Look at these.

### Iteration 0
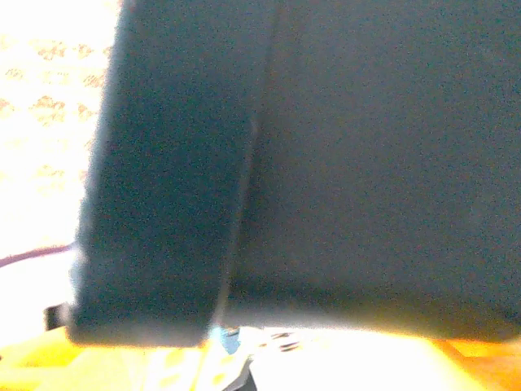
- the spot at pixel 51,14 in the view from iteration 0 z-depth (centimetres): 63

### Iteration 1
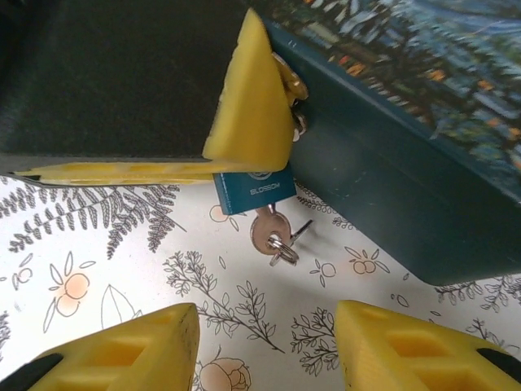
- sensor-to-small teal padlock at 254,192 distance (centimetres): 9
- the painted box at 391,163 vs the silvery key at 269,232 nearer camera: painted box

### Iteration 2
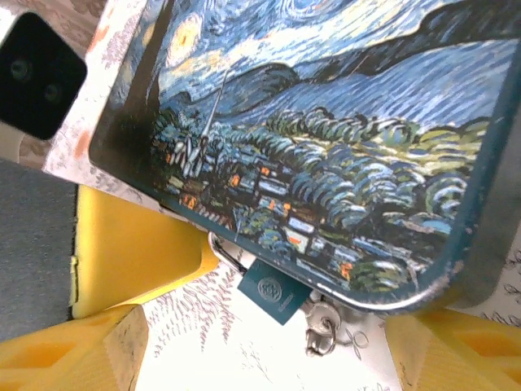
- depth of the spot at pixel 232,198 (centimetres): 9

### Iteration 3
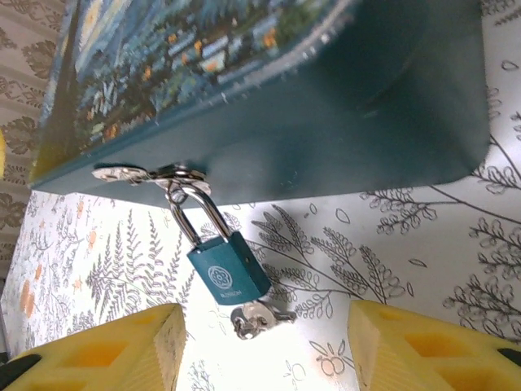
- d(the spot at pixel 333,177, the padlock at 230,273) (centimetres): 5
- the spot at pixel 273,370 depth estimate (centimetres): 12

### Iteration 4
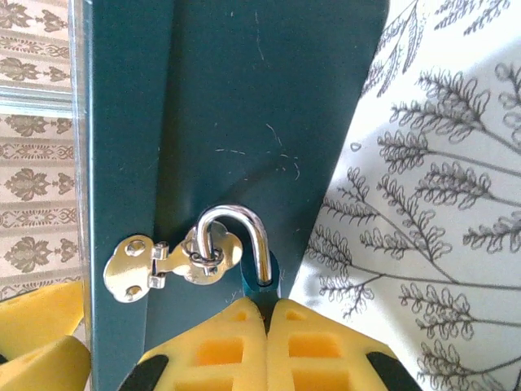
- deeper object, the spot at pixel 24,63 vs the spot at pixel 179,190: spot at pixel 24,63
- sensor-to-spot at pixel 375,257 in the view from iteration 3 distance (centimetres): 10
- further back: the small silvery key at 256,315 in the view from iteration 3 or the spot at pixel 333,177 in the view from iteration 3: small silvery key at 256,315 in the view from iteration 3
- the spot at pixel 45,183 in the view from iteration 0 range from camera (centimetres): 62
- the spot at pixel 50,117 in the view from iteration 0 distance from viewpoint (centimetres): 64
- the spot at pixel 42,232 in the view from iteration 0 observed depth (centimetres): 61
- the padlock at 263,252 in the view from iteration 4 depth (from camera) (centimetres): 9
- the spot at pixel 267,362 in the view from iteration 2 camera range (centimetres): 15
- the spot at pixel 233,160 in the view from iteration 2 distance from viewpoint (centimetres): 9
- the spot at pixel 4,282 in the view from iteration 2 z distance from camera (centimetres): 8
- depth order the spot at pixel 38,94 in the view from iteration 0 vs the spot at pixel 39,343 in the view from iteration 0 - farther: spot at pixel 38,94 in the view from iteration 0
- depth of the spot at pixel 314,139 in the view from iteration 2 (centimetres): 7
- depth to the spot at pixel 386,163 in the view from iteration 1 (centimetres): 8
